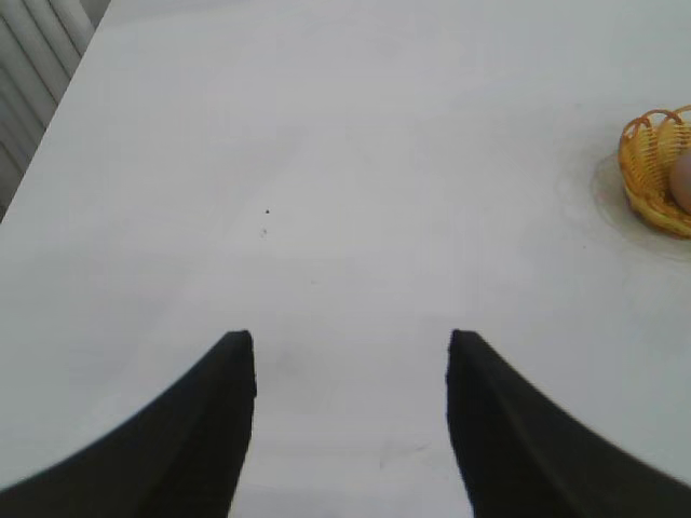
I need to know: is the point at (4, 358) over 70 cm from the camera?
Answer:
no
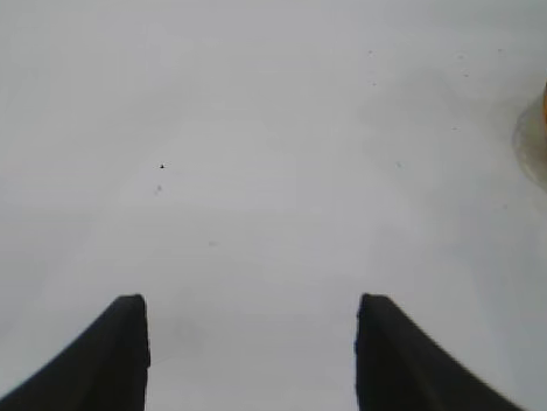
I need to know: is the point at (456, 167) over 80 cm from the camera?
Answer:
no
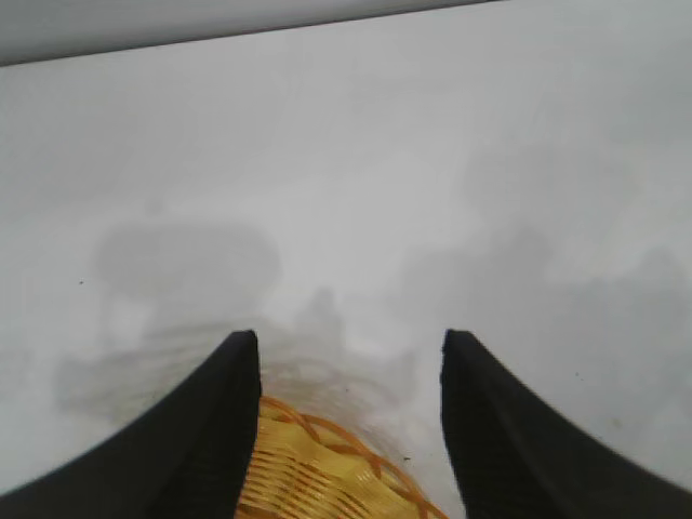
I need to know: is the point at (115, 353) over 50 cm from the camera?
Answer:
no
